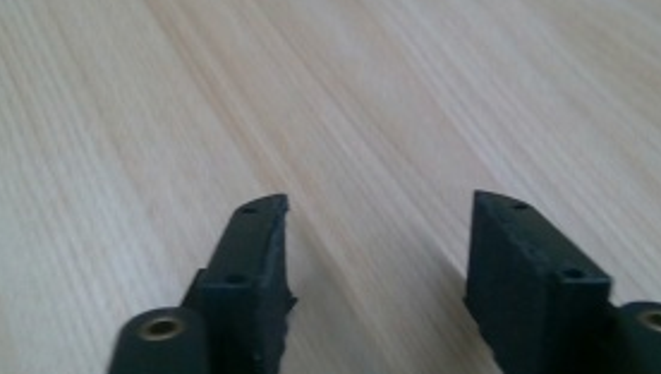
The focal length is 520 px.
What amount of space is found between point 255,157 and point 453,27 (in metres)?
0.07

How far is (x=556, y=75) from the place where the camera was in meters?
0.14

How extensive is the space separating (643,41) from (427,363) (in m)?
0.11

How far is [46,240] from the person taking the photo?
11.4 centimetres

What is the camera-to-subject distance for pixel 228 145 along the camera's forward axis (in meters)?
0.13

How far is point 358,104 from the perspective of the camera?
132 mm

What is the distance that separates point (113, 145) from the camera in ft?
0.41

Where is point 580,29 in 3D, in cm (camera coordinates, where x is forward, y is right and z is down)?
(14.4, 6.9, -4.3)

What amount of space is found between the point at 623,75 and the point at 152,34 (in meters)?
0.13

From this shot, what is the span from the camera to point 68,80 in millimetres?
136

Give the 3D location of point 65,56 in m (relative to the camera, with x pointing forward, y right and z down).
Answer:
(0.140, -0.071, -0.035)

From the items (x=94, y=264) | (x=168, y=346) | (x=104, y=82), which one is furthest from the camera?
(x=104, y=82)

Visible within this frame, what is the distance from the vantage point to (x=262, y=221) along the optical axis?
0.271ft

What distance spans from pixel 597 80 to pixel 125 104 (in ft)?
0.40

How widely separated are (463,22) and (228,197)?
8.1 centimetres

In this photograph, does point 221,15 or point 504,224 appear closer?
point 504,224

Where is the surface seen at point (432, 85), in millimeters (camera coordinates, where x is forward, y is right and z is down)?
(135, 26, -26)

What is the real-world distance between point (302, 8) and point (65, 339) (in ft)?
0.34

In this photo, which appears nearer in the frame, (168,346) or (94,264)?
(168,346)

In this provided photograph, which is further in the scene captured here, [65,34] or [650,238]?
[65,34]

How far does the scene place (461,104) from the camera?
0.432 ft

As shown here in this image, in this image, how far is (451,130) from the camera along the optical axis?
128mm

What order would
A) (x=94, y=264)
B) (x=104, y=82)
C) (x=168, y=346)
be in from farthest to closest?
(x=104, y=82), (x=94, y=264), (x=168, y=346)
